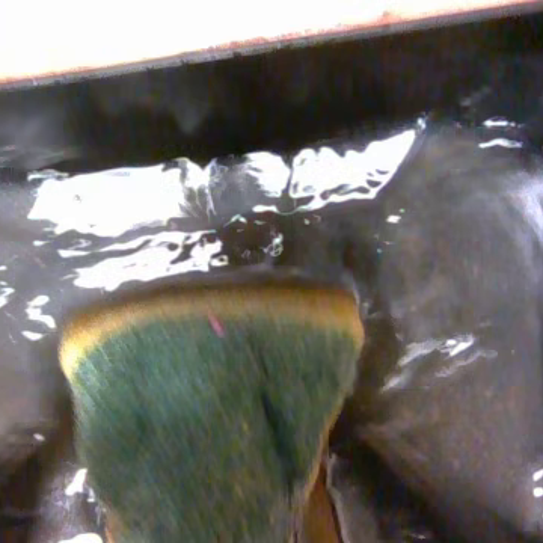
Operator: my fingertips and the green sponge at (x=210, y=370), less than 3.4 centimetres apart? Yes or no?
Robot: Yes
